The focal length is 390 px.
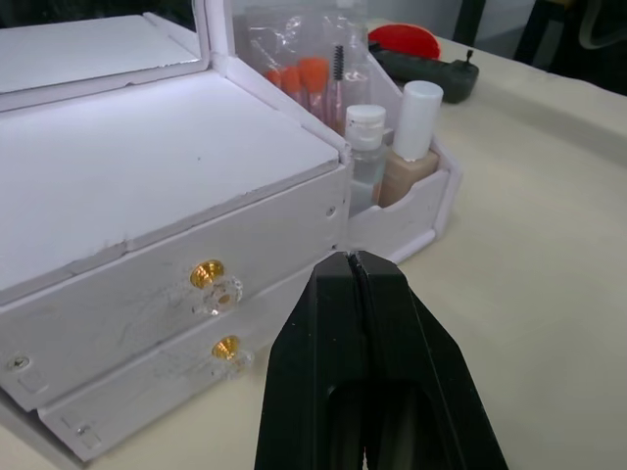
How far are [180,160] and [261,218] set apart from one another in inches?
1.82

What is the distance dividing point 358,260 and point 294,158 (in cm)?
9.6

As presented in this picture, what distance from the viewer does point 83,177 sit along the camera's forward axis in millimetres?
159

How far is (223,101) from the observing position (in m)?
0.213

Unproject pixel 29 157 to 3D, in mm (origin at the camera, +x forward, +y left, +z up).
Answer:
(172, 127, 34)

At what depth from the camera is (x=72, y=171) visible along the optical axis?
0.163 meters

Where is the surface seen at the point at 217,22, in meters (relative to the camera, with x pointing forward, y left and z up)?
(0.222, 0.054, 0.122)

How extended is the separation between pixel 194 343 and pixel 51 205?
0.082 meters

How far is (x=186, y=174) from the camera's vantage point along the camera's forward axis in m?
0.162

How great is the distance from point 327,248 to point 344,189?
35 millimetres

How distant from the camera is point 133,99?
0.214 meters

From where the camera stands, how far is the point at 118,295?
5.37 inches

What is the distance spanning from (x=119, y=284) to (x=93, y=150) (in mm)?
78

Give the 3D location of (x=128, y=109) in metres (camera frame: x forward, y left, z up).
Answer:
(0.206, 0.098, 0.066)

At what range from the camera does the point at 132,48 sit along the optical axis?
24.6 cm

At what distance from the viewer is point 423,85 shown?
0.242 m

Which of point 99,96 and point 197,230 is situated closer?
point 197,230

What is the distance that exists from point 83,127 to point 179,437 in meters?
0.164

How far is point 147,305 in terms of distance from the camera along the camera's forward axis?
14.7 cm

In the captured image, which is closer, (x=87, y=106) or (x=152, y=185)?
(x=152, y=185)

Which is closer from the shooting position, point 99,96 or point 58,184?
point 58,184
